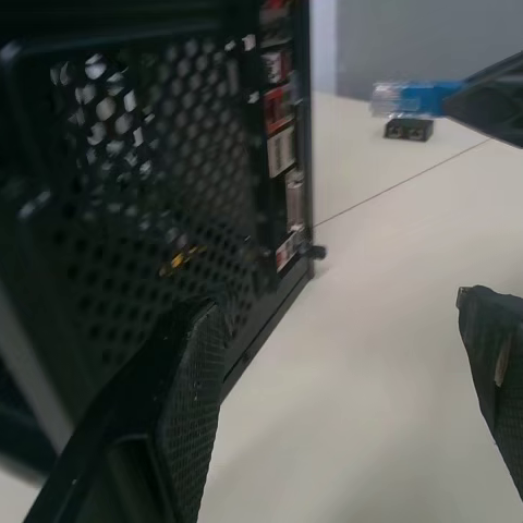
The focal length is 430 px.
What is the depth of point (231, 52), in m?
0.16
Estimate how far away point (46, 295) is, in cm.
11.0
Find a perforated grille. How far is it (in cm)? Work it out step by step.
Position in the image: (141, 215)
Endpoints: (113, 47), (154, 317)
Size in pixels = √((154 − 113)² + (317 − 47)²) = 273 px
Real size ≈ 8.7 cm
Depth = focal length × real size ÷ size in pixels = 430 × 8.7 ÷ 273 = 13.7 cm
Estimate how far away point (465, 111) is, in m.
0.13
